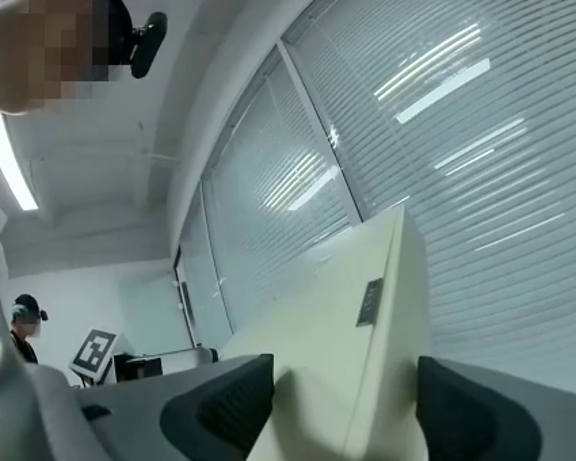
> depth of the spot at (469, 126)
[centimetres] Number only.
28.9
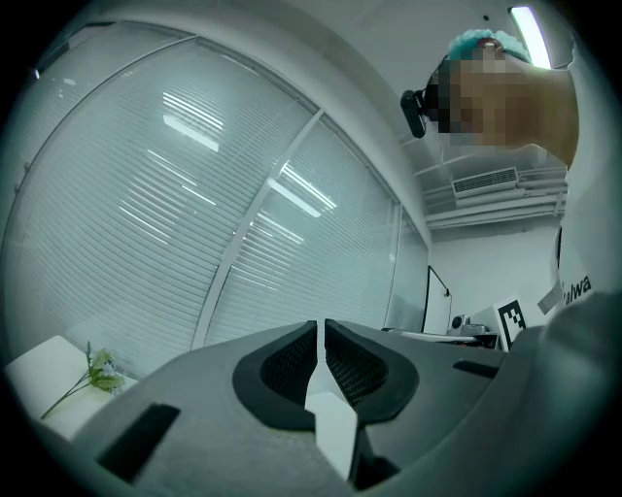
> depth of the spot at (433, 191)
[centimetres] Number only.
175.2
